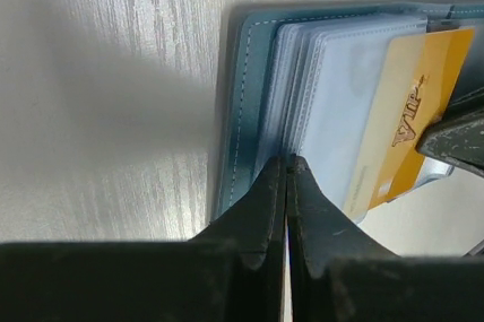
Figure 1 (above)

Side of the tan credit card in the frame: right.
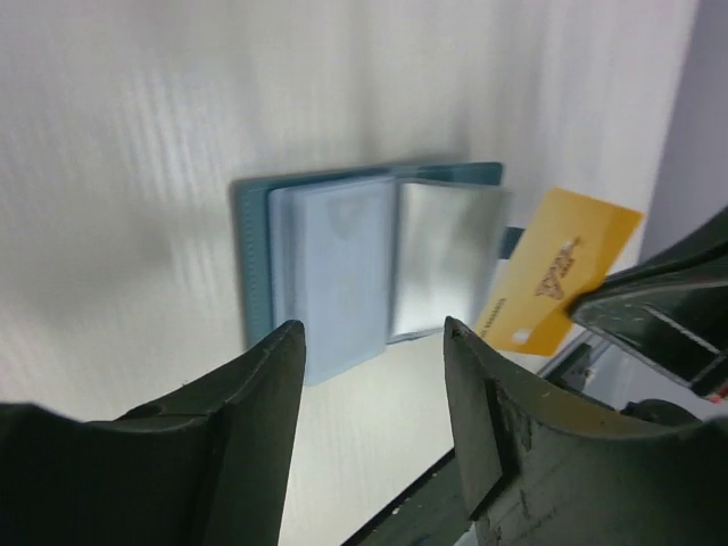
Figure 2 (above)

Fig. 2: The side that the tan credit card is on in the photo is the right.
